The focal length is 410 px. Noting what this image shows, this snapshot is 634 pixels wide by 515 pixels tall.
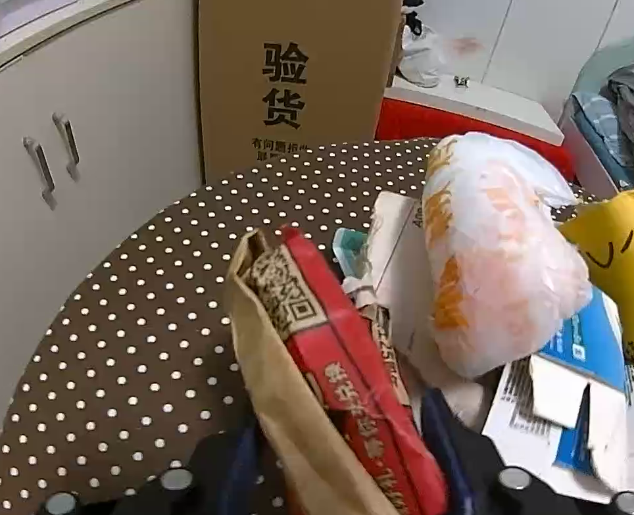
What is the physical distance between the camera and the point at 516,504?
2.38 inches

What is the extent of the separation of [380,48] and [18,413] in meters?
0.886

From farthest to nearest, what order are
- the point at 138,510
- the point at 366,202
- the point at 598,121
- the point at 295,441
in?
1. the point at 598,121
2. the point at 366,202
3. the point at 295,441
4. the point at 138,510

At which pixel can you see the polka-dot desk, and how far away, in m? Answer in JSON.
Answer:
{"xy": [129, 359], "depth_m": 0.171}

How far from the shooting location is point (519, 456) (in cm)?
9.8

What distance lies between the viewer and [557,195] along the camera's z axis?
160 millimetres

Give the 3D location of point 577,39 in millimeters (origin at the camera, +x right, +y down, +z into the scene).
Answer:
(986, -892, 1167)

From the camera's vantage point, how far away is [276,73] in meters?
0.870

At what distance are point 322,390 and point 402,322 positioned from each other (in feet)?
0.212

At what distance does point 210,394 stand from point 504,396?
0.390ft

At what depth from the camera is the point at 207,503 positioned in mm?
68

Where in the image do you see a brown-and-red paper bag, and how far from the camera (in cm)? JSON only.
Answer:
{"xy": [339, 412], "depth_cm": 8.9}

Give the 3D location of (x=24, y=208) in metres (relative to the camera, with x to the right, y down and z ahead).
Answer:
(-0.423, -0.083, 0.469)

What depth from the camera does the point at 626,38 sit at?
3.525ft

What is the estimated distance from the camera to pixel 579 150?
4.118ft

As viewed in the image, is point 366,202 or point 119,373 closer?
point 119,373

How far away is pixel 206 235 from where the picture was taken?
0.231 meters

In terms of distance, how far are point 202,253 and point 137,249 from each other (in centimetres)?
4.1

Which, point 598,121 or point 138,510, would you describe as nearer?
point 138,510
